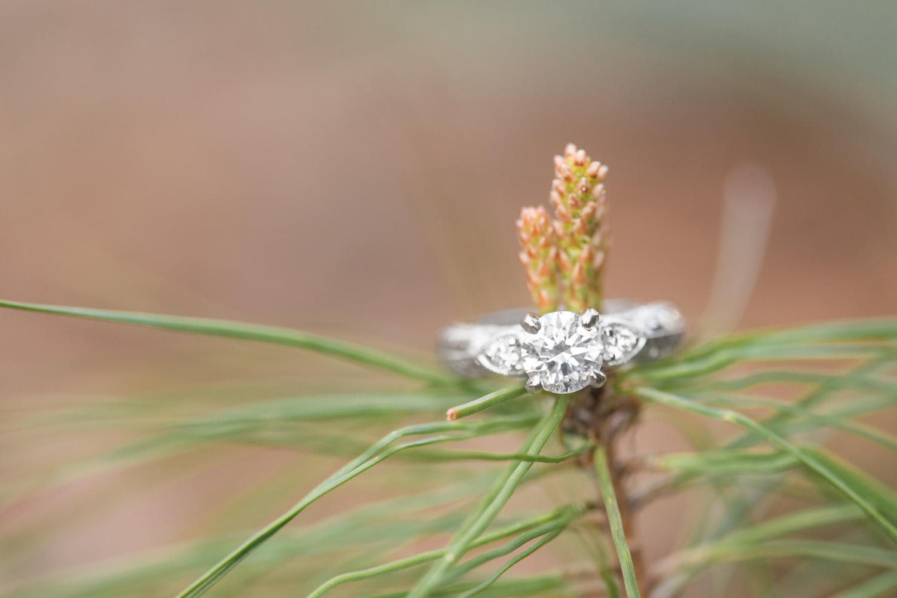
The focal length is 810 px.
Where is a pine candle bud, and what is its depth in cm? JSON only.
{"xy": [579, 227], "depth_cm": 6.4}
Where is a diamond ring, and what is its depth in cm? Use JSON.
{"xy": [563, 343], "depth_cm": 6.5}
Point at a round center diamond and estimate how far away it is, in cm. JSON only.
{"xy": [563, 352], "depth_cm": 6.4}
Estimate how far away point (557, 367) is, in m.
0.064
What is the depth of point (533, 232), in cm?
6.5
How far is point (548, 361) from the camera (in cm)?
6.4
